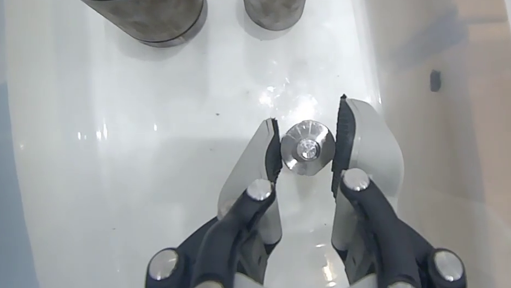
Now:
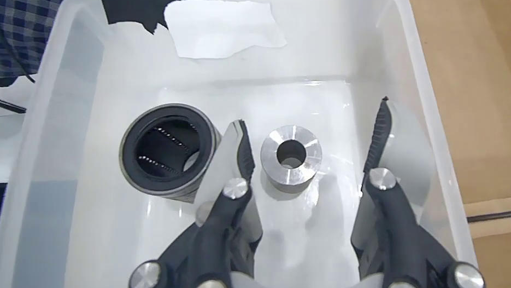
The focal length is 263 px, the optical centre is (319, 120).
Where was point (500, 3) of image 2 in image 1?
out of view
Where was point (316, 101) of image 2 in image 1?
out of view
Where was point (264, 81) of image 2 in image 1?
out of view
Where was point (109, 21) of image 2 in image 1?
out of view
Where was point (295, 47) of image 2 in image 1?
out of view
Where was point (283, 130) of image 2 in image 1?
out of view
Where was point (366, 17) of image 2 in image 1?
out of view
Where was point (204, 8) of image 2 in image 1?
out of view
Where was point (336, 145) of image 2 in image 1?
out of view
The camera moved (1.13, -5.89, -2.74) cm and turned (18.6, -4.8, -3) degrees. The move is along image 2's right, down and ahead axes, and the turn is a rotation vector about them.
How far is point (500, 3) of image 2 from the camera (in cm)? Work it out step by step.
Same point in image 1: out of view, so can't triangulate
Depth by eye ≈ 29.4 cm
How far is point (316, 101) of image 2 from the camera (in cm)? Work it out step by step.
Same point in image 1: out of view, so can't triangulate
Depth by eye ≈ 23.6 cm
